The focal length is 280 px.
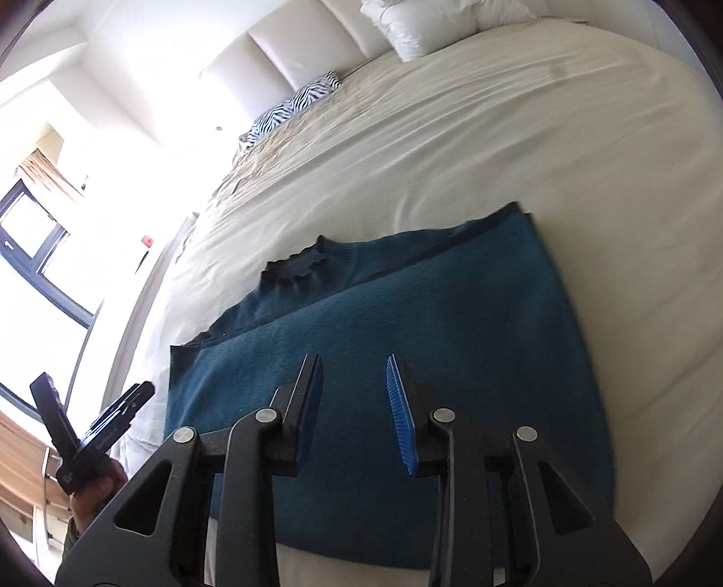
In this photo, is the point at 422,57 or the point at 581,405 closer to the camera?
the point at 581,405

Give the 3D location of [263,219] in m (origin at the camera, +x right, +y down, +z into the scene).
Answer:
(-0.187, -0.149, 0.536)

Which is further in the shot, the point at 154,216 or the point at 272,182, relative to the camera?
the point at 154,216

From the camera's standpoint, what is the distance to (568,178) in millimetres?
202

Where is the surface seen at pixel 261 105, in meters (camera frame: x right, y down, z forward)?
(-0.602, -1.199, 1.431)

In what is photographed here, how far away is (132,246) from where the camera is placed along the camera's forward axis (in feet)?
6.41

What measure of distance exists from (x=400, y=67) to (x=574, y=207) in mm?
956

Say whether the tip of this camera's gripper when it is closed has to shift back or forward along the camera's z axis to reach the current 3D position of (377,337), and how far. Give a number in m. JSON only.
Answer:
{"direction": "forward", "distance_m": 0.090}

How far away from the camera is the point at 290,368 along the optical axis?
0.814ft

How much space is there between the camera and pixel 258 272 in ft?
1.36

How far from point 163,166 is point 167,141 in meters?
0.22

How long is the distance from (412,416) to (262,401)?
20.8cm

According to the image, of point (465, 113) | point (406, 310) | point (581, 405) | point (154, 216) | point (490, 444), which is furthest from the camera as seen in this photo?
point (154, 216)

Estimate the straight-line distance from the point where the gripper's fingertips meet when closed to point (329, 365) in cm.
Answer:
10.5

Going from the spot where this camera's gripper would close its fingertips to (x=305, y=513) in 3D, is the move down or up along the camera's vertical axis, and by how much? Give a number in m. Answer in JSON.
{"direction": "down", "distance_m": 0.130}

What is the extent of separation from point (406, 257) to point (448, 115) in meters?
0.31

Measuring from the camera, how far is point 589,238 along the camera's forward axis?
0.541ft

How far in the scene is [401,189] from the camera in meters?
0.33

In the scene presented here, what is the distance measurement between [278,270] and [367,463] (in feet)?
0.92

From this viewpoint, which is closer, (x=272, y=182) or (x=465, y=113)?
(x=465, y=113)

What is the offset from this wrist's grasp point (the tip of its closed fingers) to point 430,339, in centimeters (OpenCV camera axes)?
(5.2, -0.3, 6.4)

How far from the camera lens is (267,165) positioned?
2.789ft

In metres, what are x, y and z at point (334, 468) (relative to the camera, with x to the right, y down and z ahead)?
(-0.016, 0.127, 0.176)

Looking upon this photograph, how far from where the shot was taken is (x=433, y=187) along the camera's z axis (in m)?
0.30

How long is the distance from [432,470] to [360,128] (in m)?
0.63

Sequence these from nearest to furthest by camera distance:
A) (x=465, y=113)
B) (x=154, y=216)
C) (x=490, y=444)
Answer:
(x=490, y=444) → (x=465, y=113) → (x=154, y=216)

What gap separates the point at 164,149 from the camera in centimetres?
171.8
